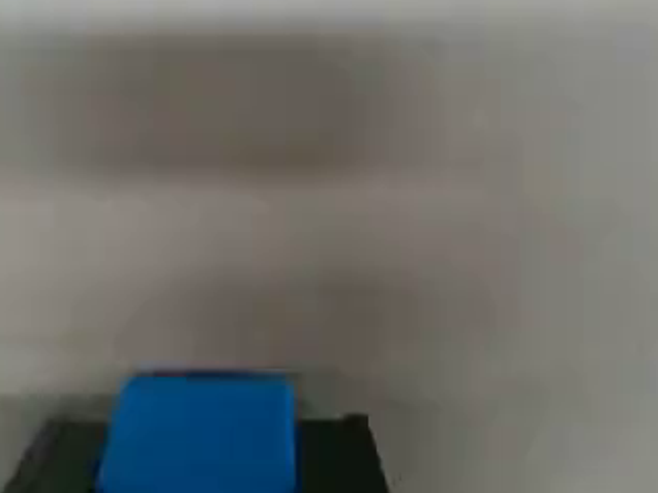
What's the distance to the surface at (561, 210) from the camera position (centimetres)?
17.0 cm
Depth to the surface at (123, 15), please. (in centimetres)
14.7 cm
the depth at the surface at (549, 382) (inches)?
7.2 in
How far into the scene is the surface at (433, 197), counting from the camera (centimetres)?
16.6 cm
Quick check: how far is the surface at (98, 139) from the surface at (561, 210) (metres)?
0.096 m
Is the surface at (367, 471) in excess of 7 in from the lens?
nope
